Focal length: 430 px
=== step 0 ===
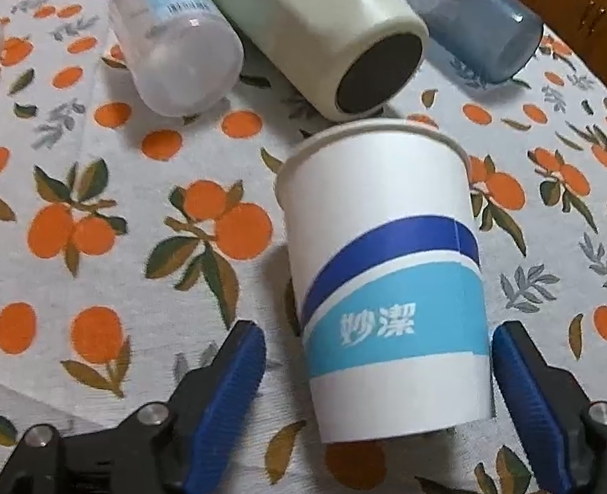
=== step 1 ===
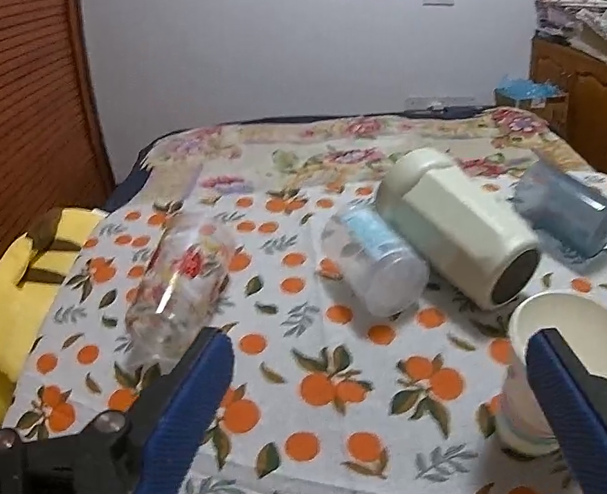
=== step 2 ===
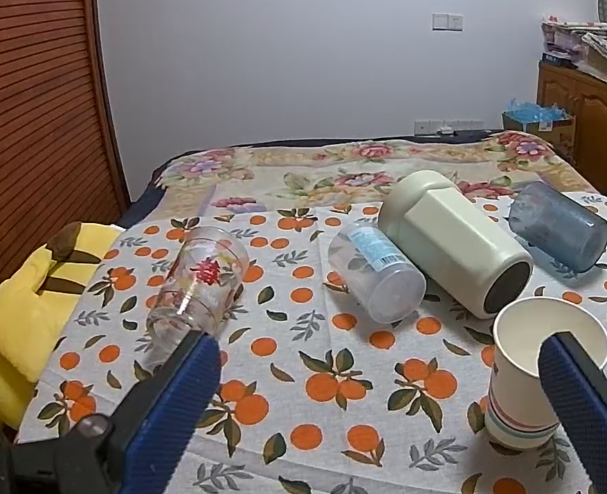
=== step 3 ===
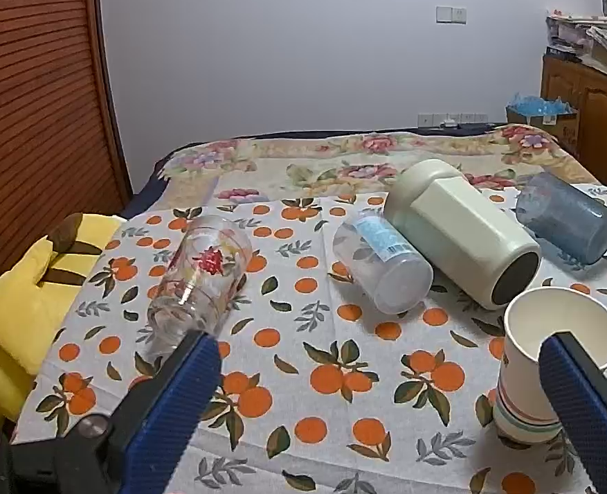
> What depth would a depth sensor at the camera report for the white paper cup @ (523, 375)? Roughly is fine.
19 cm
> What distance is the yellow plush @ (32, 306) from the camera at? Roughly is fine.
50 cm
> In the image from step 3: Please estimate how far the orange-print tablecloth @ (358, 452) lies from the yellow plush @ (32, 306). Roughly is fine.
48 cm
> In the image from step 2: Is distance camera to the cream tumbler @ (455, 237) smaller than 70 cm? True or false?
true
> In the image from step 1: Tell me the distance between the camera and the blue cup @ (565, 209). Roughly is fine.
34 cm
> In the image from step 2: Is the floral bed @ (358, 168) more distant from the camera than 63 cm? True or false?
true
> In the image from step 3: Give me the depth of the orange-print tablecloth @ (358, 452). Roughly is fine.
24 cm
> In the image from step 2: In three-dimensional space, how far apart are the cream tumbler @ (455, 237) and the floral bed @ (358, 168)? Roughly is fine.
105 cm
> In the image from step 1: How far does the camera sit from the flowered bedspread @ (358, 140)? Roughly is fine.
133 cm
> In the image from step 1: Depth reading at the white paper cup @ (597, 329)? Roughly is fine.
19 cm
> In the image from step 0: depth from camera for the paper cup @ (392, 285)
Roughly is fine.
10 cm
